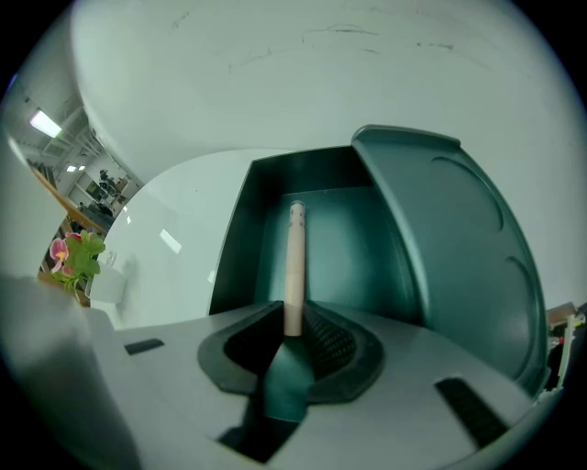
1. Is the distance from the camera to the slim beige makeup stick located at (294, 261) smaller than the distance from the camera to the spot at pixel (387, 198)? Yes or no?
no
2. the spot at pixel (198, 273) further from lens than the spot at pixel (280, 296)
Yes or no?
yes
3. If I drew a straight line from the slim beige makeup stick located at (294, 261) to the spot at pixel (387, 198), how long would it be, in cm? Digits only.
9
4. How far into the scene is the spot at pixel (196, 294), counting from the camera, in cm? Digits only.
13
